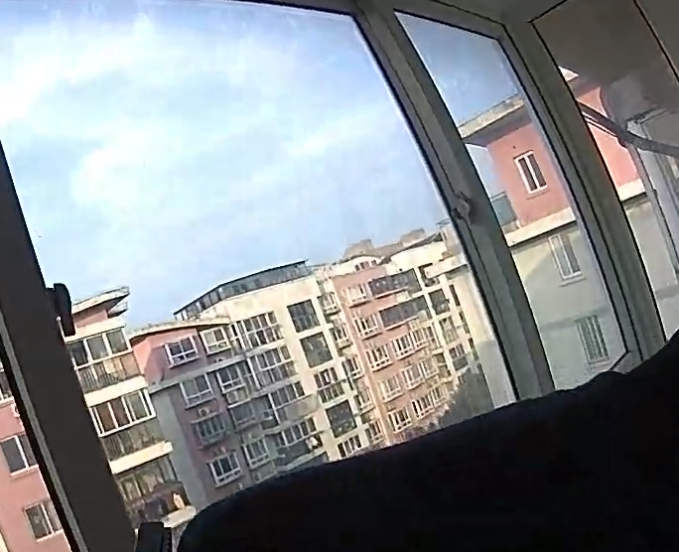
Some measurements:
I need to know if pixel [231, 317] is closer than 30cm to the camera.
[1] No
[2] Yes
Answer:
1
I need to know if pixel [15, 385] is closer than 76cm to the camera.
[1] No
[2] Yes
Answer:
2
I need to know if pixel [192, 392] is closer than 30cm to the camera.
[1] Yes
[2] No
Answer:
2
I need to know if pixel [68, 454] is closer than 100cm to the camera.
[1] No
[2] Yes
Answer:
2
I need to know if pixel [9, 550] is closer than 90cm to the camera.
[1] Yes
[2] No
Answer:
1
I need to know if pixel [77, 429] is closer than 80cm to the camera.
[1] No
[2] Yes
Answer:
2
